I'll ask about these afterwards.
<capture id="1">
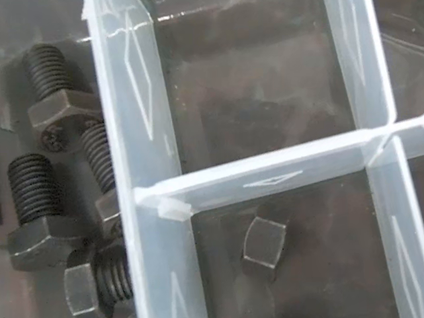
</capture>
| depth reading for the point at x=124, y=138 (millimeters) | 110 |
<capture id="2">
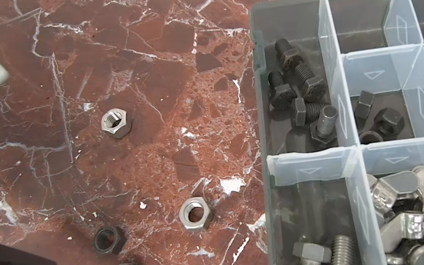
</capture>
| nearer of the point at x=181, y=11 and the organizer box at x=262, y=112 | organizer box at x=262, y=112 |
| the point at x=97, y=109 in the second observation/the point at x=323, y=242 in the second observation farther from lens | point at x=97, y=109 in the second observation |
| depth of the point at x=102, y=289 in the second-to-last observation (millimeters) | 144 |
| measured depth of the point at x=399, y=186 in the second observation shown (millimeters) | 200 |
